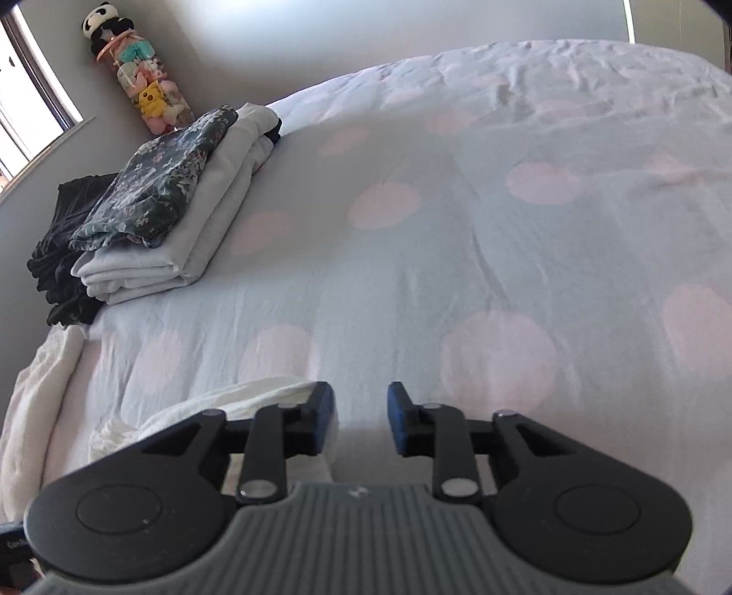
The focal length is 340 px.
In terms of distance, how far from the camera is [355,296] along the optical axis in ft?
0.86

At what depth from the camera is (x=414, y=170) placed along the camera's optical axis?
1.125 ft

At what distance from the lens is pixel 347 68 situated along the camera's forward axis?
1.41 m

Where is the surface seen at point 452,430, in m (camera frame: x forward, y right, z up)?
(0.081, 0.023, -0.031)

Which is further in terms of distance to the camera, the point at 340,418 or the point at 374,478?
the point at 340,418

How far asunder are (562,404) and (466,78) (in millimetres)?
592

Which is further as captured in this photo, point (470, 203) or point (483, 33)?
point (483, 33)

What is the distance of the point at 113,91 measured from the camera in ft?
4.21

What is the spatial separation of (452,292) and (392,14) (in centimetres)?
163.4

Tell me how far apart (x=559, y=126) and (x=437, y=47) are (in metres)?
1.39

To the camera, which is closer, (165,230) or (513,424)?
(513,424)

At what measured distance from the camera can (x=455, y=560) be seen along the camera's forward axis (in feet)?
0.13

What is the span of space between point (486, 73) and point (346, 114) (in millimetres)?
280

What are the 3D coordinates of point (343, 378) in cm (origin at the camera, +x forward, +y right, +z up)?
(22.3, -1.1, -4.7)

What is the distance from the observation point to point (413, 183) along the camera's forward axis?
329 millimetres

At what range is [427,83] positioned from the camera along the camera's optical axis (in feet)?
1.77

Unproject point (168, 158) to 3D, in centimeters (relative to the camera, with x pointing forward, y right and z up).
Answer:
(42.3, -28.9, 22.3)

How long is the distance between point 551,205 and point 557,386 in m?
0.16

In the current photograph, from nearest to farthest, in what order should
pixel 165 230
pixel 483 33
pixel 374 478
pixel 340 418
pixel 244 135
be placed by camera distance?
1. pixel 374 478
2. pixel 340 418
3. pixel 165 230
4. pixel 244 135
5. pixel 483 33

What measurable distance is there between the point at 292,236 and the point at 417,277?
152 millimetres

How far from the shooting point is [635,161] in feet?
0.78

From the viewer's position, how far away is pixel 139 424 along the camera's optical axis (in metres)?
0.26

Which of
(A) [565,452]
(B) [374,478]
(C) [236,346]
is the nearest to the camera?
(A) [565,452]
